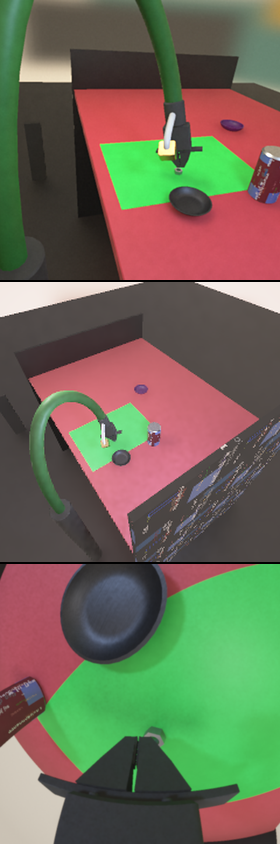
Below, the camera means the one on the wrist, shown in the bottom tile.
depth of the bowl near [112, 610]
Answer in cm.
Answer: 9.0 cm.
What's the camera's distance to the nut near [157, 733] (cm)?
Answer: 12.4 cm.
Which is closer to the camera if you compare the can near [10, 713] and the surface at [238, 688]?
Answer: The surface at [238, 688].
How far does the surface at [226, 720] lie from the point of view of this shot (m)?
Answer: 0.103 m.
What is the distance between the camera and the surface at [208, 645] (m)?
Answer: 0.083 m.
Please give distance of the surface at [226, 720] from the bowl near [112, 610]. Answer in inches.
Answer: 5.2 in.
